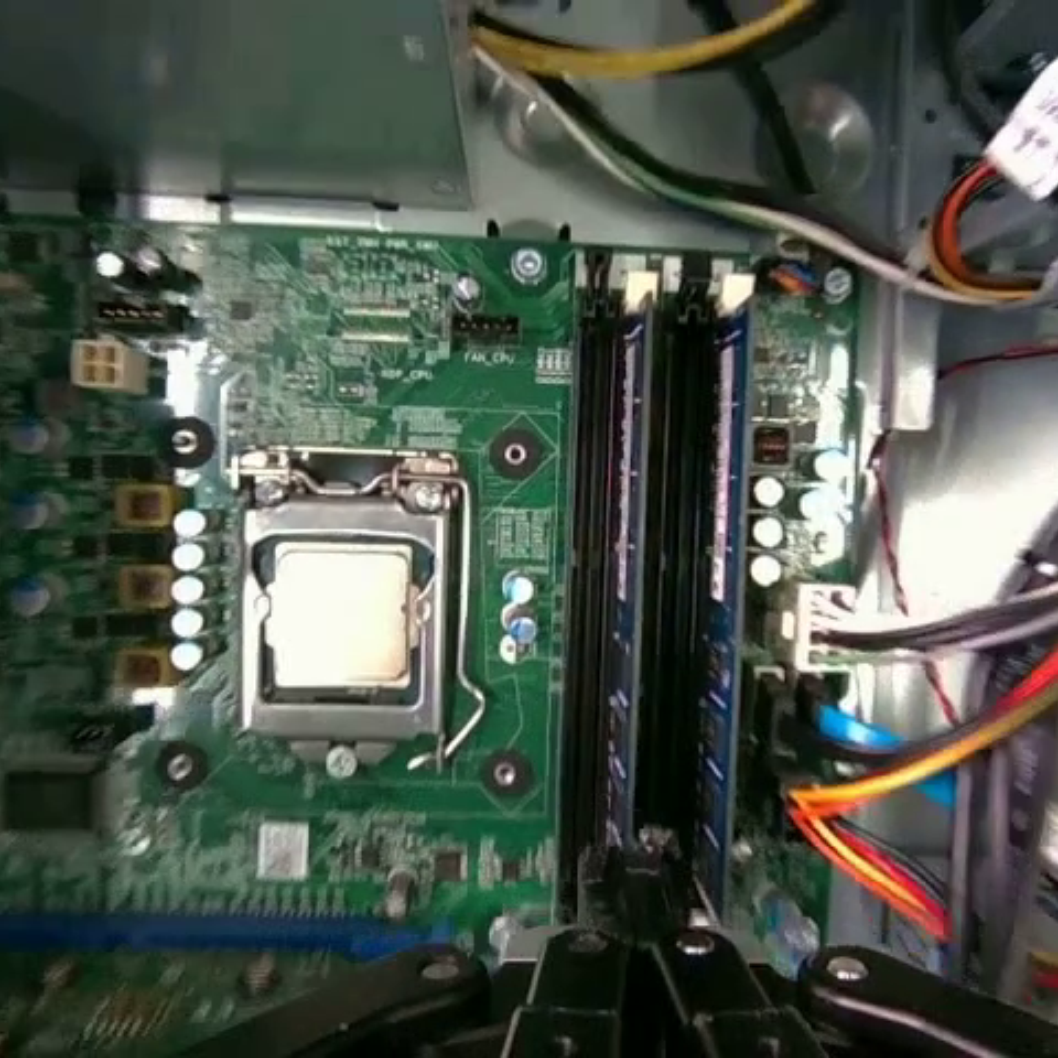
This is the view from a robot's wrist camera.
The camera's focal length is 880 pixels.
[INFO] longest side of the CPU socket: 6.6 cm
[INFO] estimated width of the CPU socket: 4.6 cm
[INFO] the green motherboard @ (212, 486) z distance from camera: 19.9 cm
